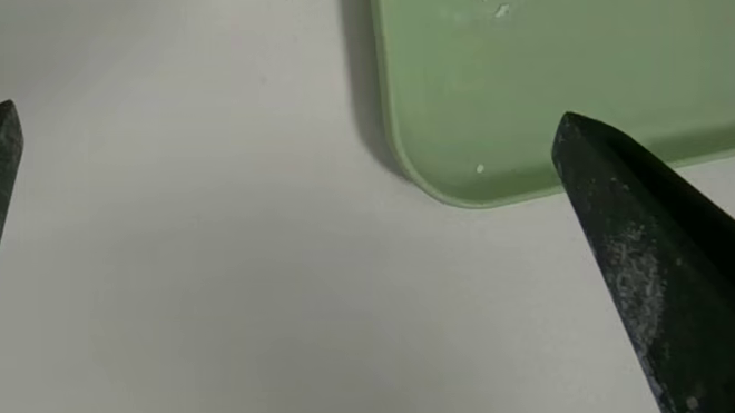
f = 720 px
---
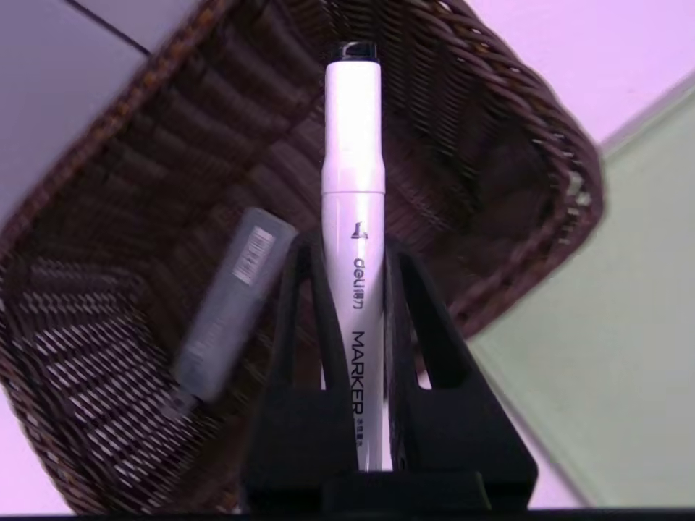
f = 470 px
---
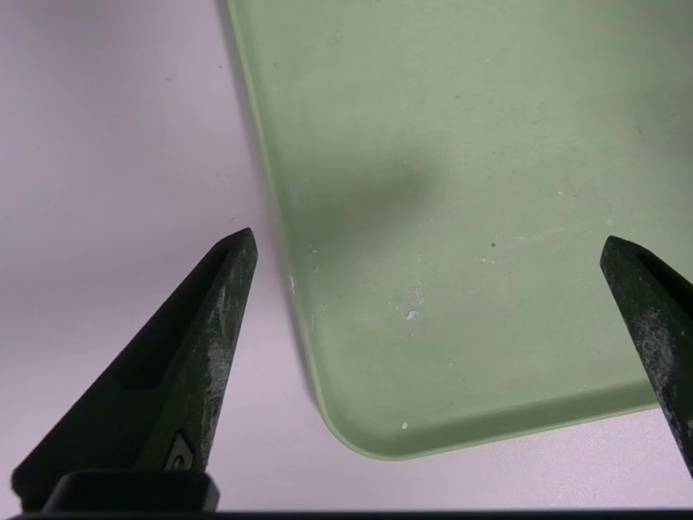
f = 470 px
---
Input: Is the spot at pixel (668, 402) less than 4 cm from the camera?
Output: Nope.
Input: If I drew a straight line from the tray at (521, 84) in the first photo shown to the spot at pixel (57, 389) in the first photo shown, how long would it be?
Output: 18.9 cm.
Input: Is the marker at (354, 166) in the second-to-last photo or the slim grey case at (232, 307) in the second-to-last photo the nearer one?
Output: The marker.
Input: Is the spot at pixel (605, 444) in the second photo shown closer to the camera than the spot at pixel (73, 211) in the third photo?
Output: Nope.
